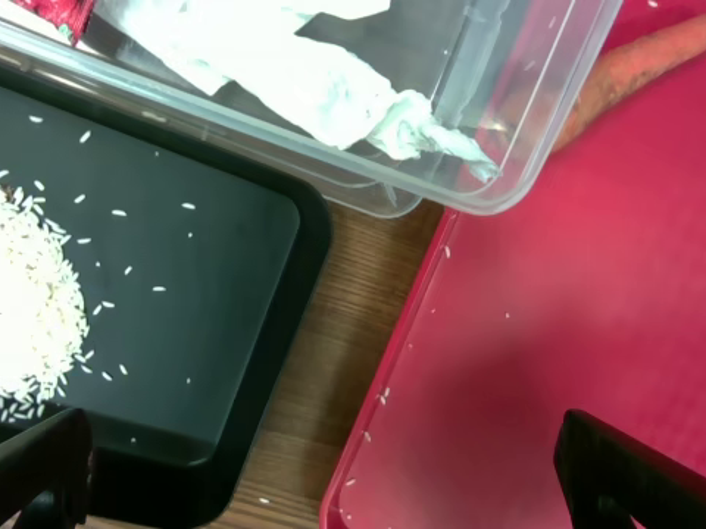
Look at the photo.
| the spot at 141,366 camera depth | 25.0 centimeters |
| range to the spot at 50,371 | 23.8 centimeters |
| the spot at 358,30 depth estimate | 23.8 centimeters |
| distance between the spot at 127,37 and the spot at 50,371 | 17.0 centimeters |
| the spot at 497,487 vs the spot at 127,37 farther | the spot at 497,487 |
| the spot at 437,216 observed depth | 27.3 centimeters |
